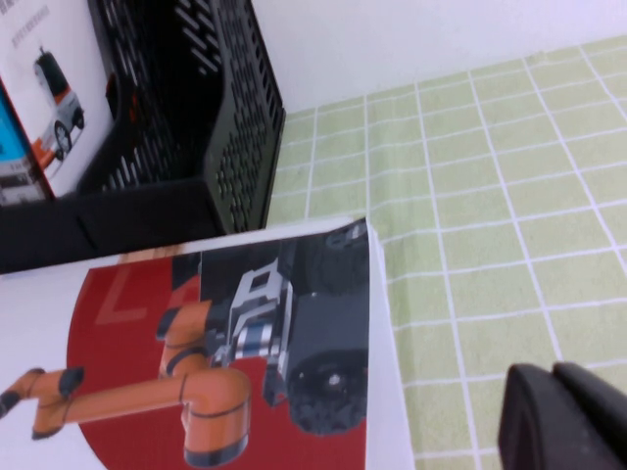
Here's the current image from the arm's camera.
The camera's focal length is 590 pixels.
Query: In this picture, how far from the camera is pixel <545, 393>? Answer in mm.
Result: The depth is 97 millimeters.
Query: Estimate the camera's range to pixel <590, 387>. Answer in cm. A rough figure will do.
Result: Looks like 10 centimeters.
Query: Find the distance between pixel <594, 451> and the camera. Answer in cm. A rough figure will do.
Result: Estimated at 8 centimeters.
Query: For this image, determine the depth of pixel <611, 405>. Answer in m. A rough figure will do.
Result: Close to 0.09 meters.
